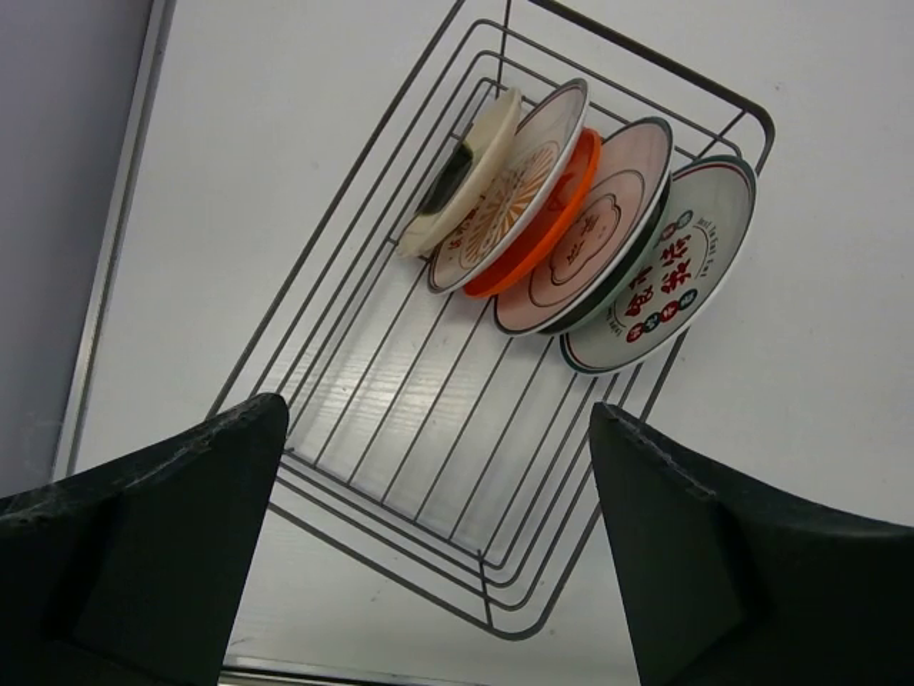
Q1. To get the dish rack at (436,460) onto the orange plate at (534,243), is the required image direction down or up?
Options: down | up
A1. up

Q2. Is the orange plate at (534,243) positioned on the right of my jaws?
Options: No | Yes
A2. Yes

